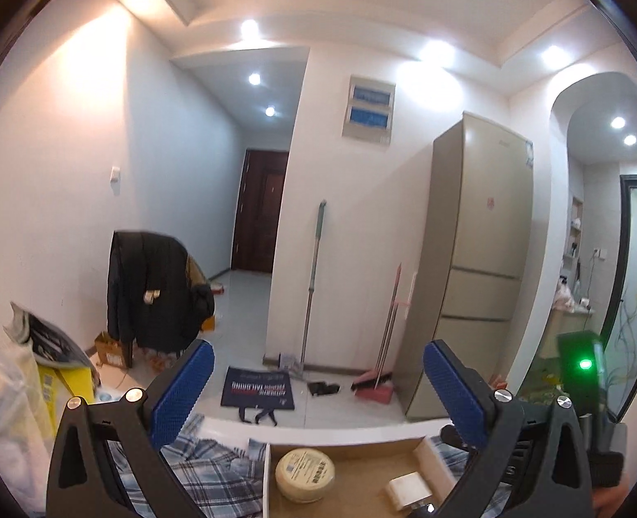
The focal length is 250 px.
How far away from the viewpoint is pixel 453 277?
110.6 cm

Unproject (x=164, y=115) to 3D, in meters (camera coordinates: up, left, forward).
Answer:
(1.300, 1.369, 1.683)

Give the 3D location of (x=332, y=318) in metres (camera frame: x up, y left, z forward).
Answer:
(-0.392, -0.091, 1.638)

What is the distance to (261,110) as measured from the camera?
289.9 cm

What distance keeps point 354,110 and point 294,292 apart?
1.279 m

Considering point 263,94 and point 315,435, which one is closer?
point 315,435

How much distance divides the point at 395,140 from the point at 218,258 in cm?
310.4

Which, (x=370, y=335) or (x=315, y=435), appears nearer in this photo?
(x=315, y=435)

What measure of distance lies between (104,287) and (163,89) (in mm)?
1714

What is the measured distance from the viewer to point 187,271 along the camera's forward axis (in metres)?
1.230

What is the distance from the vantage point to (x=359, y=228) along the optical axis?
5.147 ft

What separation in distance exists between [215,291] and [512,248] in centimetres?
305.9

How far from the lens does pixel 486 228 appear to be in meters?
1.058

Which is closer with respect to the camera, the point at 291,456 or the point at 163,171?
the point at 291,456

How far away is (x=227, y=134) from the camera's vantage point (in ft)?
10.358

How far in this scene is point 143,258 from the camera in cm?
109.1

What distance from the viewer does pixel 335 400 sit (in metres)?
1.401

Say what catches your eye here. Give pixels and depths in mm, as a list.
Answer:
- tall fridge (479, 253): 1078 mm
